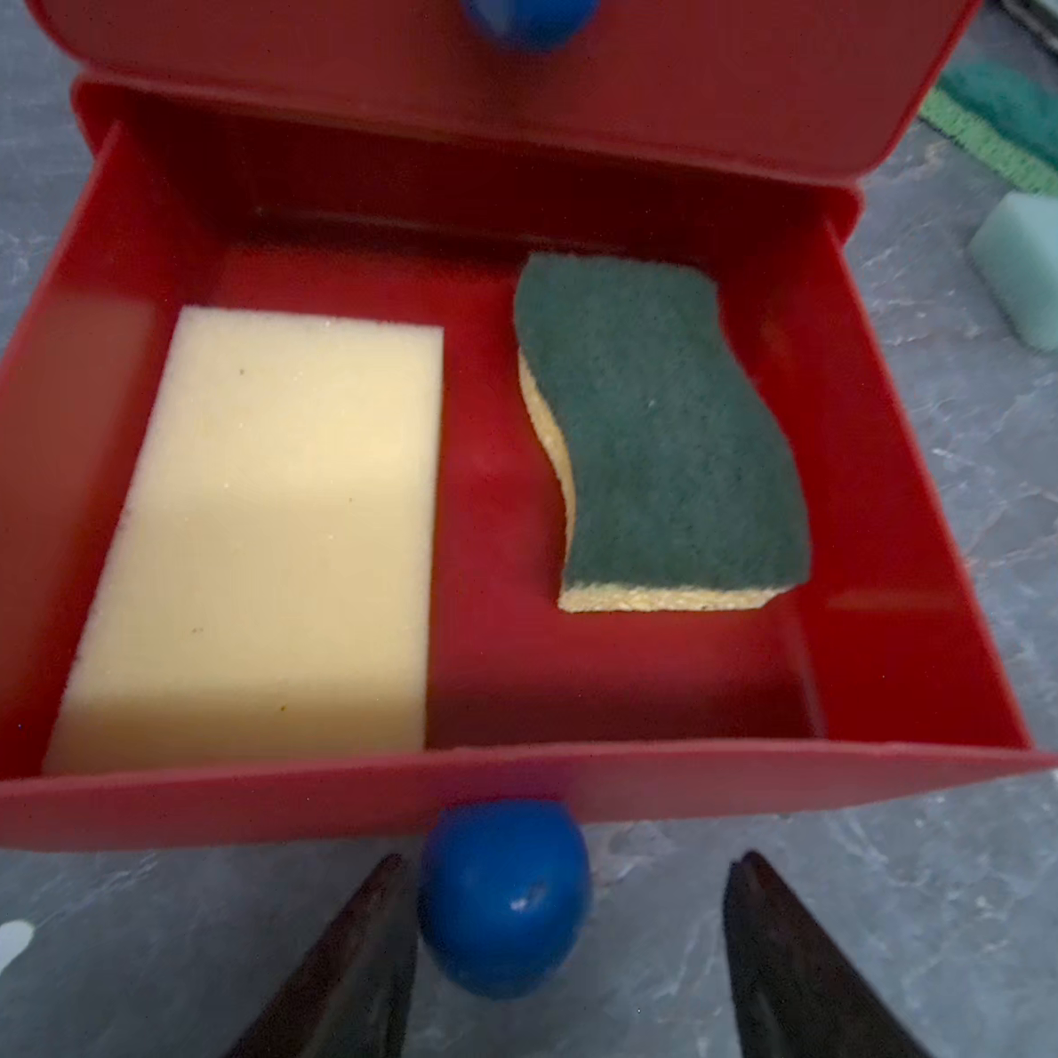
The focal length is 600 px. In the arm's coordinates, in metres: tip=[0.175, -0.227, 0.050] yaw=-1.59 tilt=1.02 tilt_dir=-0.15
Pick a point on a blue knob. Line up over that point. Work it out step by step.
Blue knob: pixel (504, 879)
Spot straight below the gripper: (562, 876)
Offset right in the picture: about -0.010 m
Offset up in the picture: about 0.000 m
Picture right, in the arm's axes = (cos(yaw), sin(yaw)) = (cos(-1.59), sin(-1.59)) = (-0.019, -1.000)
Picture up, in the arm's axes = (-sin(yaw), cos(yaw)) = (1.000, -0.019)
Move = offset right * picture right + offset up * picture up = -0.010 * (-0.019, -1.000) + 0.000 * (1.000, -0.019) = (0.000, 0.010) m
New position = tip + move = (0.175, -0.227) + (0.000, 0.010) = (0.175, -0.217) m
Distance to move = sqrt(0.000^2 + 0.010^2) = 0.010 m
Lined up already (within 0.02 m)? 0.010 < 0.02, so yes
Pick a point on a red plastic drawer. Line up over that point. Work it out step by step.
Red plastic drawer: pixel (836, 698)
Spot straight below the gripper: (562, 876)
Offset right in the picture: about 0.080 m
Offset up in the picture: about 0.042 m
Picture right, in the arm's axes = (cos(yaw), sin(yaw)) = (cos(-1.59), sin(-1.59)) = (-0.019, -1.000)
Picture up, in the arm's axes = (-sin(yaw), cos(yaw)) = (1.000, -0.019)
Move = offset right * picture right + offset up * picture up = 0.080 * (-0.019, -1.000) + 0.042 * (1.000, -0.019) = (0.040, -0.081) m
New position = tip + move = (0.175, -0.227) + (0.040, -0.081) = (0.215, -0.308) m
Distance to move = sqrt(0.040^2 + (-0.081)^2) = 0.090 m
Lined up already (within 0.02 m)? 0.090 >= 0.02, so no
